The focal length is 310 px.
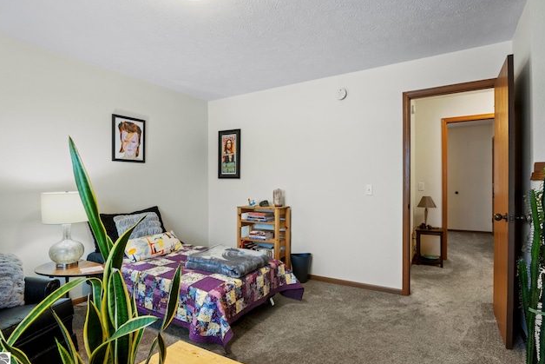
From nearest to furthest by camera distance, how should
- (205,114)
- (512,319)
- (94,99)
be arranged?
(512,319), (94,99), (205,114)

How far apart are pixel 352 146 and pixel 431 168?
1.86 metres

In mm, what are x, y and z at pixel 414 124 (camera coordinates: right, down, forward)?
(2084, -842, 4556)

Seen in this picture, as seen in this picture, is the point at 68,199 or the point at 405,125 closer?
the point at 68,199

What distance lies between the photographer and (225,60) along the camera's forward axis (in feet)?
9.90

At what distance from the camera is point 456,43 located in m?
2.70

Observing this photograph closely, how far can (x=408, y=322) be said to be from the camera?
2482 mm

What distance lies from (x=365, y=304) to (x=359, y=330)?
53 cm

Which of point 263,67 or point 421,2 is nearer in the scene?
point 421,2

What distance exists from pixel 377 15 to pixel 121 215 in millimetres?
2908

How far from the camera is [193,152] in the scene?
4241 millimetres

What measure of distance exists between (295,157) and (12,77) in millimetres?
2751

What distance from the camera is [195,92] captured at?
4.06 m

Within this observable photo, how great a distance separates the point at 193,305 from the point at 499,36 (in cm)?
320

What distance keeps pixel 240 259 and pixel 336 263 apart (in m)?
1.38

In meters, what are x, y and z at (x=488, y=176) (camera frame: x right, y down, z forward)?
(4.58, -0.11, 6.59)

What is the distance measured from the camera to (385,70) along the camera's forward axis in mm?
3200

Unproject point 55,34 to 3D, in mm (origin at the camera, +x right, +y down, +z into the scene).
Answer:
(-1727, -1172, 2461)

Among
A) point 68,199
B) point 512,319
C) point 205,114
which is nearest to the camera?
point 512,319

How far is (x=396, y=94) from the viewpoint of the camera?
10.3 ft

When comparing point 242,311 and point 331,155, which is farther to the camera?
point 331,155

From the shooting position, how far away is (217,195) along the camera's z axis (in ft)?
14.5

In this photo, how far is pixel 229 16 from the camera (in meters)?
2.22
